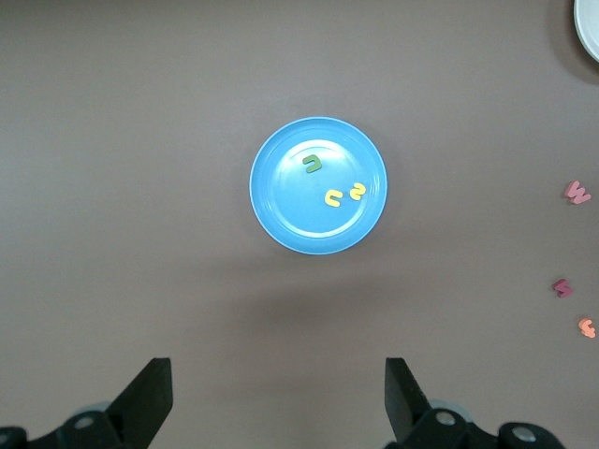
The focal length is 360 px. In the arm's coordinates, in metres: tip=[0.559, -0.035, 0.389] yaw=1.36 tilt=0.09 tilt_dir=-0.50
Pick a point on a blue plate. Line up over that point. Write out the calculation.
Blue plate: at (319, 175)
Where the gripper would land: (302, 225)
Gap right in the picture ≈ 0.027 m
Gap up in the picture ≈ 0.073 m
Picture right, in the arm's axes = (cos(yaw), sin(yaw)) = (cos(1.36), sin(1.36)) = (0.209, 0.978)
Picture up, in the arm's axes = (-sin(yaw), cos(yaw)) = (-0.978, 0.209)
Move = gap right * picture right + gap up * picture up = 0.027 * (0.209, 0.978) + 0.073 * (-0.978, 0.209) = (-0.066, 0.042) m
Target = tip + move = (0.559, -0.035) + (-0.066, 0.042) = (0.493, 0.007) m
Distance to move = sqrt((-0.066)^2 + 0.042^2) = 0.078 m
Already lined up (within 0.02 m)? 0.078 >= 0.02, so no
